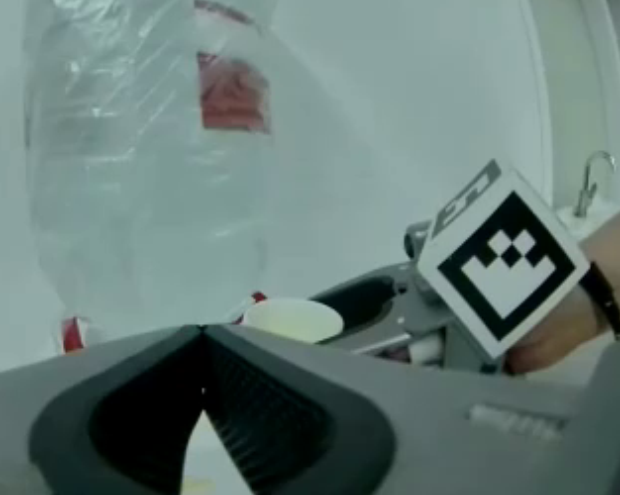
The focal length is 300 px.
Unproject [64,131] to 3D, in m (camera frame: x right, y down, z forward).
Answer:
(-0.157, -0.071, 0.139)

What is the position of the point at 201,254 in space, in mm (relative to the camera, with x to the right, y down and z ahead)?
(-80, 7, 219)

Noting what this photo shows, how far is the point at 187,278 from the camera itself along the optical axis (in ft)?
0.728

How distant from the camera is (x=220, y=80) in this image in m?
0.185

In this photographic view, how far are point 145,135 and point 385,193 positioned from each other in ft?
2.064

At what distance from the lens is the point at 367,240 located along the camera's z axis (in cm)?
73.0

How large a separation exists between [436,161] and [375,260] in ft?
0.989

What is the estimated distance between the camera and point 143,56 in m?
0.147

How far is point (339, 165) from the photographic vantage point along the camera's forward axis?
0.648m

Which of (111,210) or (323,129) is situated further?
(323,129)

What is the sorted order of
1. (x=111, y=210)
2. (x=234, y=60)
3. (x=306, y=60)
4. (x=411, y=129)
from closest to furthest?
(x=111, y=210) → (x=234, y=60) → (x=306, y=60) → (x=411, y=129)

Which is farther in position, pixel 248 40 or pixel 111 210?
pixel 248 40

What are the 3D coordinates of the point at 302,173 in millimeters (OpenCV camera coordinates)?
(-12, -149, 610)

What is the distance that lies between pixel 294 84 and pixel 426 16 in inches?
18.92

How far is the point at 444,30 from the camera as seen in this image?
28.85 inches

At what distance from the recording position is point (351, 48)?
0.601m

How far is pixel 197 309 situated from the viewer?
0.243 m

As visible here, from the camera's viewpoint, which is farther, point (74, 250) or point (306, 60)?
point (306, 60)

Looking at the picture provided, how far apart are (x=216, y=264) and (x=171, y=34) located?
0.179 m

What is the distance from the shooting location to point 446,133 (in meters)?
0.789

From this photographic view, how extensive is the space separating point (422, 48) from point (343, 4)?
0.828 feet

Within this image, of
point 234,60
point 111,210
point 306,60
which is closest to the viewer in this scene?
point 111,210

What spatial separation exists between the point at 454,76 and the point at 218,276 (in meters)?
0.869
